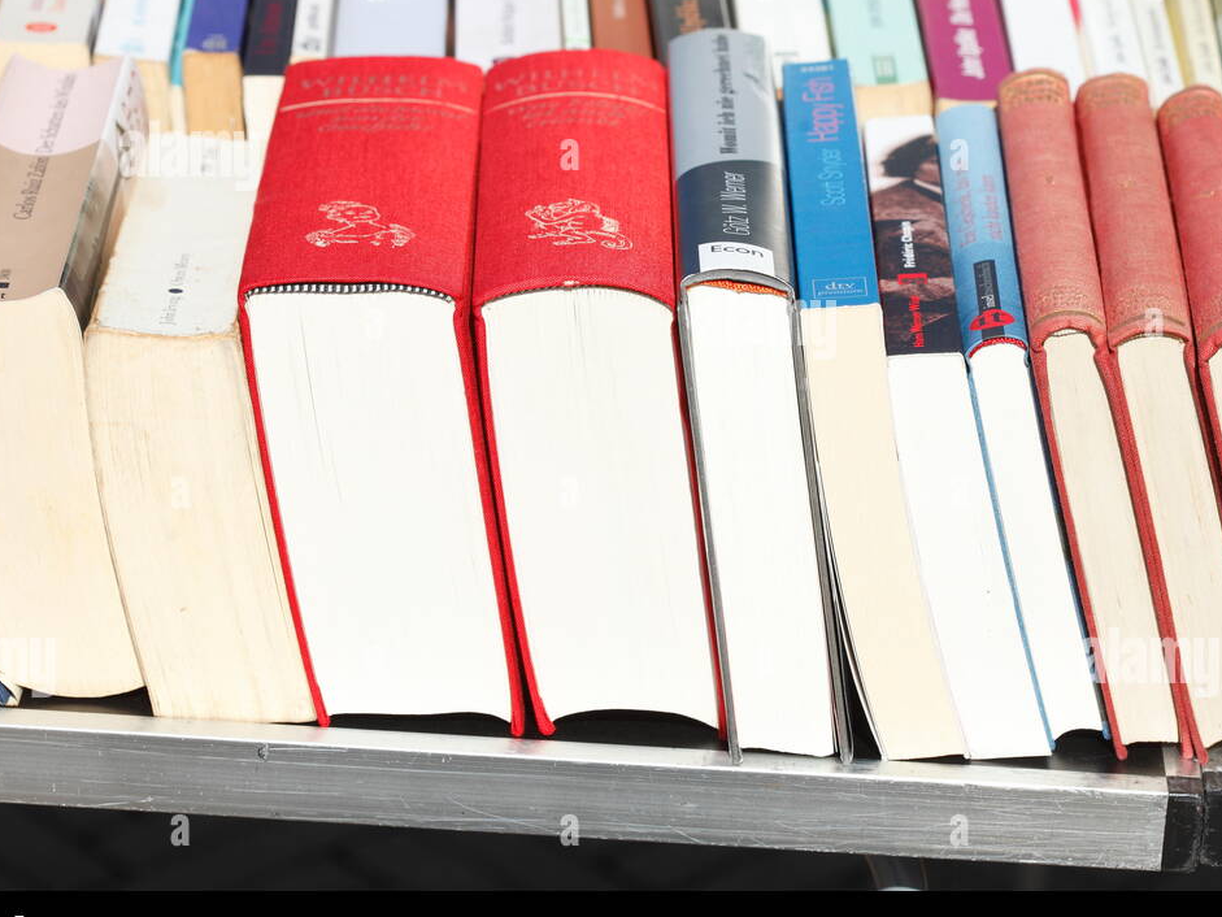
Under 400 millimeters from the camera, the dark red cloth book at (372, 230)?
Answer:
No
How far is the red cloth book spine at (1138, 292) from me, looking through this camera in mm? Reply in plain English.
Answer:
Somewhere near 730 millimeters.
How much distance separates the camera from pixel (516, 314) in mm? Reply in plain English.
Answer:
I'd estimate 702 millimeters.
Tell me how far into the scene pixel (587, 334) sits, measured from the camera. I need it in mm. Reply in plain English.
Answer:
It's about 702 millimeters away.
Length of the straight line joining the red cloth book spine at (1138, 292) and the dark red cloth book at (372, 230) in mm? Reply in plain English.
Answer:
I'd say 225 millimeters.
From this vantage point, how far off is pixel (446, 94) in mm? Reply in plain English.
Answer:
Depth: 774 millimeters.
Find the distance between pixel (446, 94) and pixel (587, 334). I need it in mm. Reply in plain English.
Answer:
The distance is about 116 millimeters.
